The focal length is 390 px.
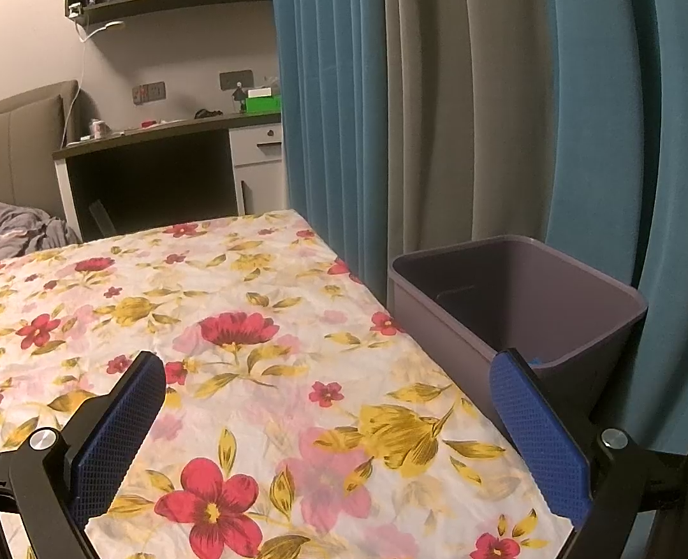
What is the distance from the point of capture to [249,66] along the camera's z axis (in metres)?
1.787

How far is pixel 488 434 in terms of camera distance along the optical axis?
26.6 cm

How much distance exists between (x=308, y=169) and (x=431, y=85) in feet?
2.307

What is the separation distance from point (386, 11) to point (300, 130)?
0.727 metres

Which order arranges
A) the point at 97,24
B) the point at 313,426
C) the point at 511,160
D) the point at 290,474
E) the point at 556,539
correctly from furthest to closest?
the point at 97,24
the point at 511,160
the point at 313,426
the point at 290,474
the point at 556,539

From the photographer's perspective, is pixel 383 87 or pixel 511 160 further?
pixel 383 87

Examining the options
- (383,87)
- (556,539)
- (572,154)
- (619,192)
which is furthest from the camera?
(383,87)

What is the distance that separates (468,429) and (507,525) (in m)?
0.088

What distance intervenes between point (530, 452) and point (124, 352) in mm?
393

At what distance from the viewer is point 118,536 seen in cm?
18.2

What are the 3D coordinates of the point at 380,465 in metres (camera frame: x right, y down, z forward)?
(0.026, 0.129, 0.251)

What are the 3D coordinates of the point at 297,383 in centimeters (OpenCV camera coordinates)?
(-3.9, 9.0, 33.1)

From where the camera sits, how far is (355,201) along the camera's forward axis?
0.883 meters

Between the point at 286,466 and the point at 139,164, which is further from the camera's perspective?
the point at 139,164

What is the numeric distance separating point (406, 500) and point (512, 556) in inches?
3.14

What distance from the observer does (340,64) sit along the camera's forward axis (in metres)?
0.787

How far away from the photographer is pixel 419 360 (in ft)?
1.154

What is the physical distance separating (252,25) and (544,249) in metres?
1.907

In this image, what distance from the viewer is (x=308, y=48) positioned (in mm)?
974

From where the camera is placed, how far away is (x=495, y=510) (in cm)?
20.6

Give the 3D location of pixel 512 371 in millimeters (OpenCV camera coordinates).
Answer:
(45, 25, 97)

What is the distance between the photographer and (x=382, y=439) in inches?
10.72

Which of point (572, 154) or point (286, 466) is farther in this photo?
point (572, 154)
